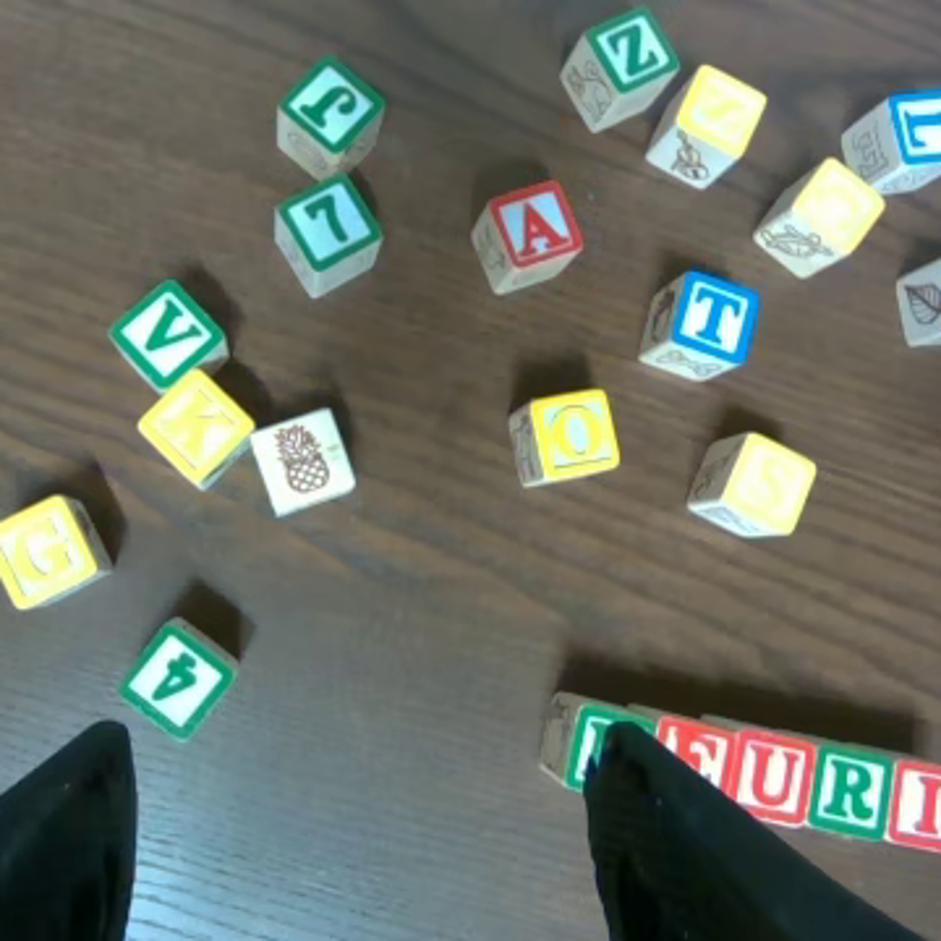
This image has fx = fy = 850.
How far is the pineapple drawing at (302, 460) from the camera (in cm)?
30.0
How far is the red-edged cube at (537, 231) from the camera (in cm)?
31.6
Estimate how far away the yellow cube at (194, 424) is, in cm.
29.5
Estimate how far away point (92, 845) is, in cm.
8.2
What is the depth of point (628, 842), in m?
0.084
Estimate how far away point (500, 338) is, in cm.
34.2
